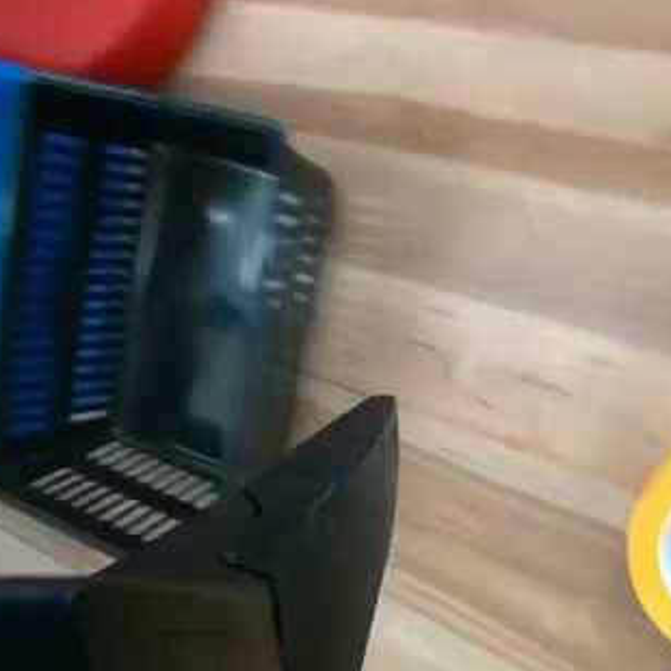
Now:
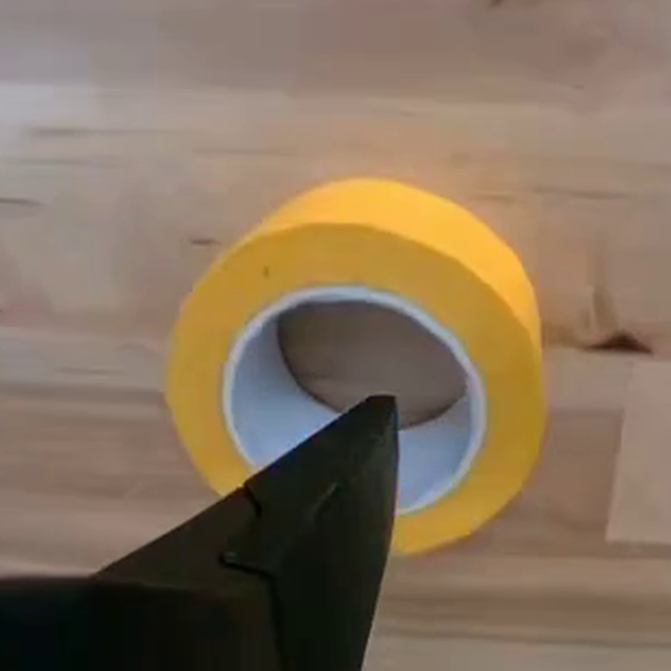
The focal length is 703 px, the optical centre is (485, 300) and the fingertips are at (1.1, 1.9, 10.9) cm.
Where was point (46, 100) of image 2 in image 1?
[597, 342]
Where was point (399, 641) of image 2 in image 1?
out of view
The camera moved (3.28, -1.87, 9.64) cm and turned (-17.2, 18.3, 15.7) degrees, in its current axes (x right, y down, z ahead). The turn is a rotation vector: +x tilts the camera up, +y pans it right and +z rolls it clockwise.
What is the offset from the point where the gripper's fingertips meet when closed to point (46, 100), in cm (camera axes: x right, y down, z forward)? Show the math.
Same point in image 1: (597, 342)
Lens distortion: small
Corrected for the turn = (597, 342) rotated by (17.2, -18.3, -15.7) degrees = (349, 127)
Disparity in x = 349 - 46 = 303 px
Pixels from centre = 349 - 485 = -136 px
Depth = (focal length × move right - pixels from centre × move ahead) / disparity = (703 × 3.28 - (-136) × 9.64) / 303 = (2305.84 - (-1311.04)) / 303 = 3616.88 / 303 = 11.9 cm
Right of the camera = (x - centre x) × depth / focal length = (46 - 485) × 11.9 / 703 = -7.4 cm
Down from the camera = (y - centre y) × depth / focal length = (100 - 300) × 11.9 / 703 = -3.4 cm
Offset = (right, down, depth) - fingertips = (-7.4, -3.4, 11.9) - (1.1, 1.9, 10.9) = (-8.5, -5.3, 1.0) cm
Between the fingers? no
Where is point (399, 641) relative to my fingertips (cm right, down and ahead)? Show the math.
Same point in image 1: out of view, so can't triangulate
Depth ≈ 16.4 cm
Right of the camera = (x - centre x) × depth / focal length = (399 - 485) × 16.4 / 703 = -2.0 cm
Down from the camera = (y - centre y) × depth / focal length = (641 - 300) × 16.4 / 703 = 8.0 cm
Offset = (right, down, depth) - fingertips = (-2.0, 8.0, 16.4) - (1.1, 1.9, 10.9) = (-3.1, 6.1, 5.5) cm
Between the fingers? no
